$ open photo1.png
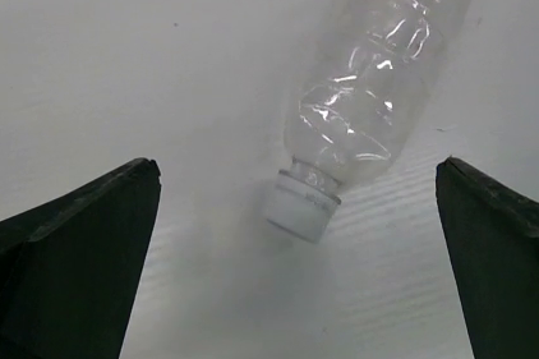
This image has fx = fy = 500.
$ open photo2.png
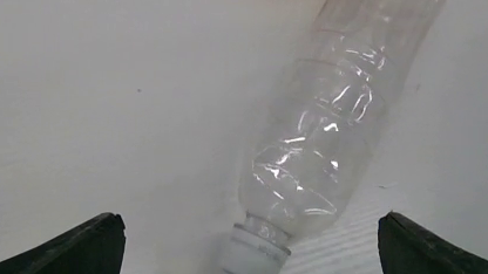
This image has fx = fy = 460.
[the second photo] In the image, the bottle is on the right.
